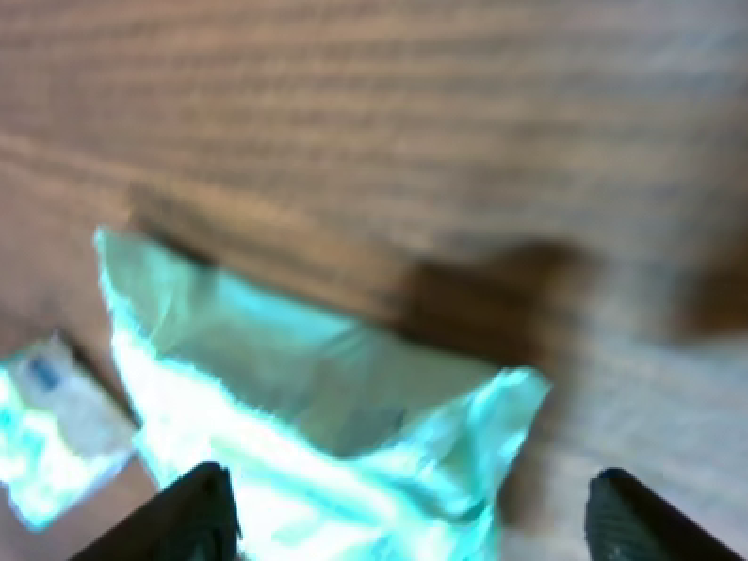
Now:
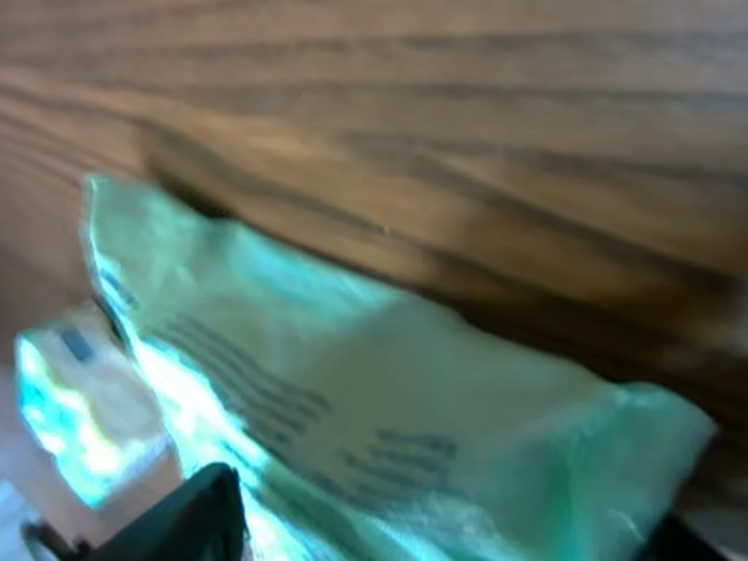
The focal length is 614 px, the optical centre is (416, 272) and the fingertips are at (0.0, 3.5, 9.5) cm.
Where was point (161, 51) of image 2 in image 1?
[163, 139]
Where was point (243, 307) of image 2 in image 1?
[234, 333]
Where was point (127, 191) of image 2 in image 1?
[128, 242]
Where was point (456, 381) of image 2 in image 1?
[398, 380]
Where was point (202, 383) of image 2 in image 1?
[214, 387]
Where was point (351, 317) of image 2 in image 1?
[320, 337]
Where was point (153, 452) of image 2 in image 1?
[115, 467]
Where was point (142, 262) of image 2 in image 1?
[150, 299]
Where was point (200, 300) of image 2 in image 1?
[198, 328]
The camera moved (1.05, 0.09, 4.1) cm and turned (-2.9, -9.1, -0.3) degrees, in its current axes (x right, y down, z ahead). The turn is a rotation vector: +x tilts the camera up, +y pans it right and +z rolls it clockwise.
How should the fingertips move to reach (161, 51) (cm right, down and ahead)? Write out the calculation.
Match in image 1: (163, 139)
Lens distortion: small
Without the rotation = (163, 139) rotated by (2.9, 9.1, 0.3) degrees = (269, 113)
Shift in x = 269 - 161 = 108 px
Pixels from centre = 269 - 416 = -147 px
Depth = (focal length · move right - pixels from centre · move ahead) / shift = (614 · 1.05 - (-147) · 4.1) / 108 = (644.7 - (-602.7)) / 108 = 1247.4 / 108 = 11.6 cm
Right of the camera = (x - centre x) · depth / focal length = (161 - 416) · 11.6 / 614 = -4.8 cm
Down from the camera = (y - centre y) · depth / focal length = (51 - 272) · 11.6 / 614 = -4.2 cm
Offset = (right, down, depth) - fingertips = (-4.8, -4.2, 11.6) - (0.0, 3.5, 9.5) = (-4.8, -7.7, 2.1) cm
Is that point where the fingertips would close? no
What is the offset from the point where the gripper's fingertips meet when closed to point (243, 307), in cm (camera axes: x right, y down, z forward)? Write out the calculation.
Match in image 1: (234, 333)
Lens distortion: small
Without the rotation = (234, 333) rotated by (2.9, 9.1, 0.3) degrees = (336, 300)
Shift in x = 336 - 243 = 93 px
Pixels from centre = 336 - 416 = -80 px
Depth = (focal length · move right - pixels from centre · move ahead) / shift = (614 · 1.05 - (-80) · 4.1) / 93 = (644.7 - (-328)) / 93 = 972.7 / 93 = 10.5 cm
Right of the camera = (x - centre x) · depth / focal length = (243 - 416) · 10.5 / 614 = -3.0 cm
Down from the camera = (y - centre y) · depth / focal length = (307 - 272) · 10.5 / 614 = 0.6 cm
Offset = (right, down, depth) - fingertips = (-3.0, 0.6, 10.5) - (0.0, 3.5, 9.5) = (-3.0, -2.9, 1.0) cm
Is that point where the fingertips would close? no
